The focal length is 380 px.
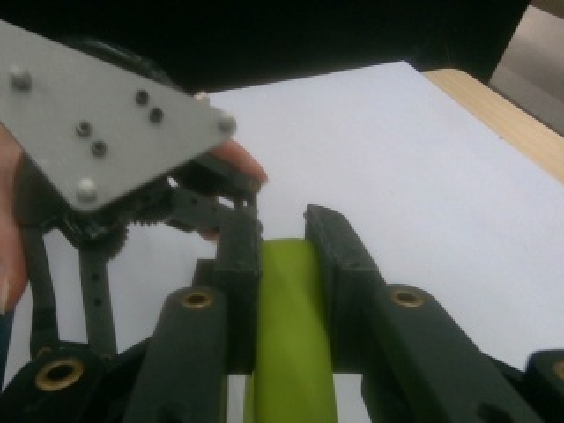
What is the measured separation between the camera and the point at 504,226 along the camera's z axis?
0.354 meters

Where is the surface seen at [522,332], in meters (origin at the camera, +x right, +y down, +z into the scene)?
(0.168, 0.085, 0.285)

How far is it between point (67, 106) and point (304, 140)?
0.337 meters

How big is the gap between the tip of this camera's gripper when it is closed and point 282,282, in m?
0.026

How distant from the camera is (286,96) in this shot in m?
0.493

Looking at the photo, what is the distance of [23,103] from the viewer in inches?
4.04

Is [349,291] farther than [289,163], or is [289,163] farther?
[289,163]

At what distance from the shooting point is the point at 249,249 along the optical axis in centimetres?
8.6

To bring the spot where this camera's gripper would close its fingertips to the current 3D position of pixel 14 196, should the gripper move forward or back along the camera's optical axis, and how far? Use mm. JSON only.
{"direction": "forward", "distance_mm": 27}

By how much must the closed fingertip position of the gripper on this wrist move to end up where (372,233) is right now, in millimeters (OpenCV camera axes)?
(80, 13, 229)

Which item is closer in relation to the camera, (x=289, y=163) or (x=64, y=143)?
(x=64, y=143)

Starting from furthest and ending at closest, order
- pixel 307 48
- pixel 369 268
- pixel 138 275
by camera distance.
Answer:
1. pixel 307 48
2. pixel 138 275
3. pixel 369 268

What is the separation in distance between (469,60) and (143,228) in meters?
1.393

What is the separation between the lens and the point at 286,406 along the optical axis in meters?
0.067

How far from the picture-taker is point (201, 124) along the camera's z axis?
12.7 centimetres

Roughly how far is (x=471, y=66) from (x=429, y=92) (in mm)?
1037

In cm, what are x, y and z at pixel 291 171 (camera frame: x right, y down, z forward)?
(0.9, -4.0, 39.2)

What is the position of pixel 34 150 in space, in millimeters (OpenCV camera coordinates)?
(-71, -17, 103)

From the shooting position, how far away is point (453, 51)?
140.6cm

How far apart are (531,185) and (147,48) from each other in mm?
746

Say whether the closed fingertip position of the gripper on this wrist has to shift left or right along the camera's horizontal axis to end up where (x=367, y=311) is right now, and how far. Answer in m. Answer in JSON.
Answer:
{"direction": "right", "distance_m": 0.019}

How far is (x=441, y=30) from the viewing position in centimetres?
140.9

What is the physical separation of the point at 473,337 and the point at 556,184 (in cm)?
21.1

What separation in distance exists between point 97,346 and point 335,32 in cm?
113.6

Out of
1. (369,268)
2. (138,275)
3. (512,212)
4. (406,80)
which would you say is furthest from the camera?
(406,80)

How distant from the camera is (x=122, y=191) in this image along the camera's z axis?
0.372 ft

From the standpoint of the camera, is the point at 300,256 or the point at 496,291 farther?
the point at 496,291
